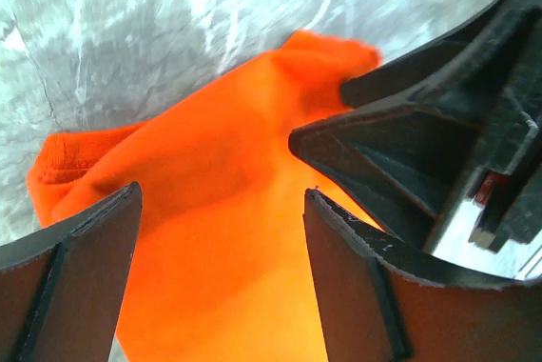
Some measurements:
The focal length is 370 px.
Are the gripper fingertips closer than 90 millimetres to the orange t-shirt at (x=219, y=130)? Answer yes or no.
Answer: yes
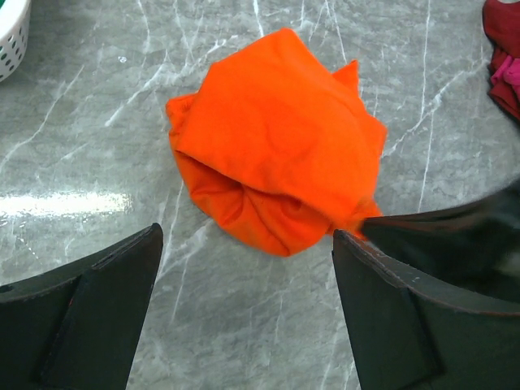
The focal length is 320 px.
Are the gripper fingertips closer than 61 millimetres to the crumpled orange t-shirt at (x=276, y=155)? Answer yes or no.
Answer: no
